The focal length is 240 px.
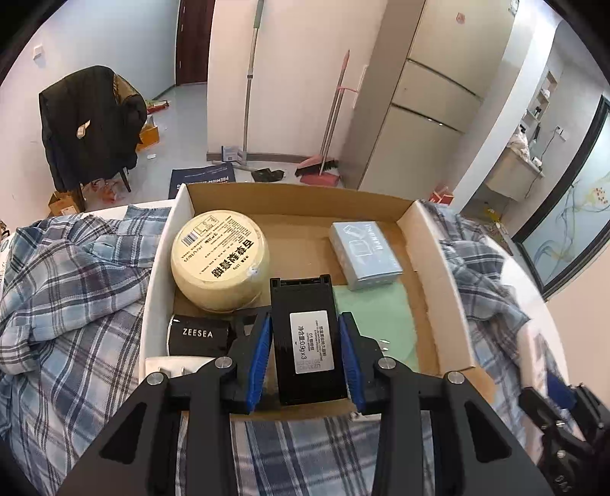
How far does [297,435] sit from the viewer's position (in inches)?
5.17

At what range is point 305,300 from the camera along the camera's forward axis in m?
0.120

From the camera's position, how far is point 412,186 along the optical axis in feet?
4.205

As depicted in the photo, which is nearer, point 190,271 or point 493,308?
point 190,271

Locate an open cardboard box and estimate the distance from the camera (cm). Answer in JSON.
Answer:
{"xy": [431, 244], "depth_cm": 20.8}

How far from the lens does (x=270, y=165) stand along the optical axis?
1531mm

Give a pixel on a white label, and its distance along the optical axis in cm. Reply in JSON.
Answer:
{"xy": [307, 340], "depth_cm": 10.9}

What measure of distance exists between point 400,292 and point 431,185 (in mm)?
1378

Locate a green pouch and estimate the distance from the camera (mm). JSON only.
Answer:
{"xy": [376, 317], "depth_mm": 186}

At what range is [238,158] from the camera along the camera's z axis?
57.44 inches

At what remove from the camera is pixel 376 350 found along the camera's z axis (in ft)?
0.283

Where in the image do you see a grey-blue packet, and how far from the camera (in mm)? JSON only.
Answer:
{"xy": [364, 254], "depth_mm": 197}

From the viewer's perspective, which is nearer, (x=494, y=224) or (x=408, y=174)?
(x=408, y=174)

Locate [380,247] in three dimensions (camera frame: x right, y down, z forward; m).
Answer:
(0.069, -0.009, 0.206)

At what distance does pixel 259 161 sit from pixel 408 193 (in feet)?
3.356

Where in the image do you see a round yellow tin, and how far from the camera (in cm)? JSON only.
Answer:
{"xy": [219, 263], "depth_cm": 14.3}

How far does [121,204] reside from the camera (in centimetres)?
112.3

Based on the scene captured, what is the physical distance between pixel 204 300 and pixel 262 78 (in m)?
1.424

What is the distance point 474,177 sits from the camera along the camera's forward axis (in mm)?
1286

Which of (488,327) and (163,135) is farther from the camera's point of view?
(163,135)

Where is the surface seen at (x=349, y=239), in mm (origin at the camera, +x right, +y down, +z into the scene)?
(40, -16, 205)

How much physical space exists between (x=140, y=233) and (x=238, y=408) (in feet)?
0.675

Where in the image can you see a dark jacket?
(92, 122)
